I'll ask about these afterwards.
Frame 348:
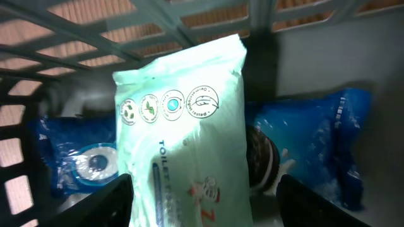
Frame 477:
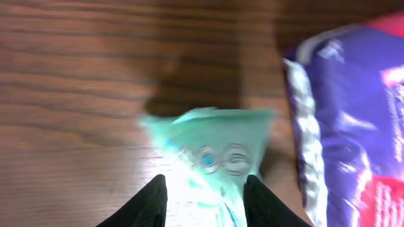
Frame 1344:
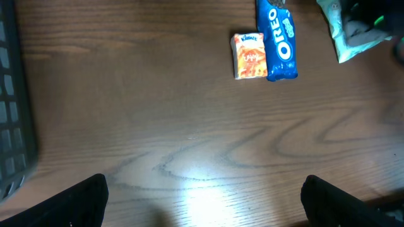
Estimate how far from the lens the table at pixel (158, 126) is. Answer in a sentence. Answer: The estimated depth of the table at pixel (158, 126) from the camera is 35.4 centimeters.
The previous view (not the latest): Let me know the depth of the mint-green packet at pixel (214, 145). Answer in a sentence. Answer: Measured from the camera, the mint-green packet at pixel (214, 145) is 13.9 centimeters away.
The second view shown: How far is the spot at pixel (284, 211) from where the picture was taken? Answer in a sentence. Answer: The spot at pixel (284, 211) is at a depth of 6.1 centimeters.
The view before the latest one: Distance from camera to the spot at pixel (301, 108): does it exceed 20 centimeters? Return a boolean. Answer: false
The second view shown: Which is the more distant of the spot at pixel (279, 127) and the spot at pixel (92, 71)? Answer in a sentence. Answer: Between the spot at pixel (279, 127) and the spot at pixel (92, 71), the object deeper in the scene is the spot at pixel (279, 127).
